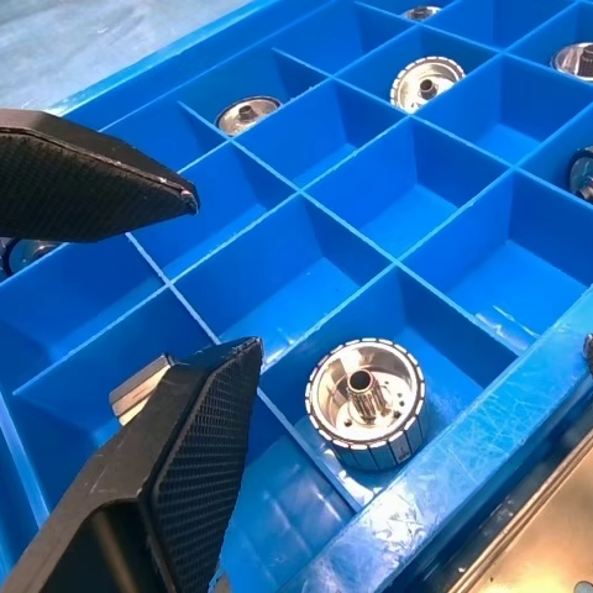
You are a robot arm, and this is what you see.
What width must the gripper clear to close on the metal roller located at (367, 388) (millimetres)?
It measures about 35 mm.

